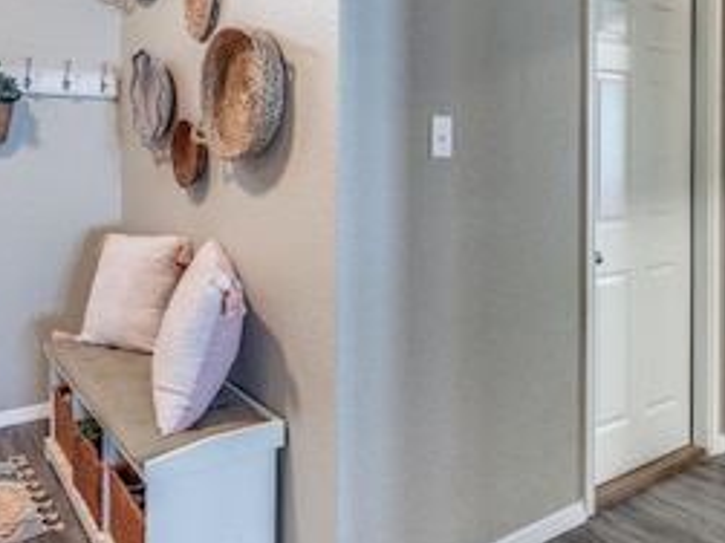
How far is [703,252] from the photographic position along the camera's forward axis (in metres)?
2.88

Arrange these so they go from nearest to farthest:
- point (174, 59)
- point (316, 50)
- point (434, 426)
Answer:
1. point (316, 50)
2. point (434, 426)
3. point (174, 59)

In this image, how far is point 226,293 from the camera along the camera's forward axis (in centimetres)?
195

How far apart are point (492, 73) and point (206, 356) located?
1.16 meters

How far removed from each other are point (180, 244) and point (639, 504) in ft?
6.09

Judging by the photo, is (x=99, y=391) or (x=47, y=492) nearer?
(x=99, y=391)

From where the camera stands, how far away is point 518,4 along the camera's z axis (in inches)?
79.2

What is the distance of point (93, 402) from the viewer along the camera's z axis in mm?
2085

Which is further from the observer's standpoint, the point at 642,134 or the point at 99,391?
the point at 642,134

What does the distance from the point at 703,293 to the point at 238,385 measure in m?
1.91

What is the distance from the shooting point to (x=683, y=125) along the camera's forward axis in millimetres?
2750

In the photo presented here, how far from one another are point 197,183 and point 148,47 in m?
0.78

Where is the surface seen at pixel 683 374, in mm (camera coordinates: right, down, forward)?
(1274, 377, 2960)

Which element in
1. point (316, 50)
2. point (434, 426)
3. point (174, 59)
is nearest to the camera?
point (316, 50)

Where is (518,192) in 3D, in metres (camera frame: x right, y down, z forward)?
(0.47, -0.26, 2.12)

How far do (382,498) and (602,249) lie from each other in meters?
1.20

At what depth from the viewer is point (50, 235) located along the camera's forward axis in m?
3.03

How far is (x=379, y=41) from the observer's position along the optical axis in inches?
67.5

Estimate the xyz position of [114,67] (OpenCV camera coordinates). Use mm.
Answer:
(-1197, -981, 3042)

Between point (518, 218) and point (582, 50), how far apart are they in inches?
24.4

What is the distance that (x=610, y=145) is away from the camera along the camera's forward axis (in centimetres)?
249

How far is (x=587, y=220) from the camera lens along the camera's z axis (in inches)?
91.6
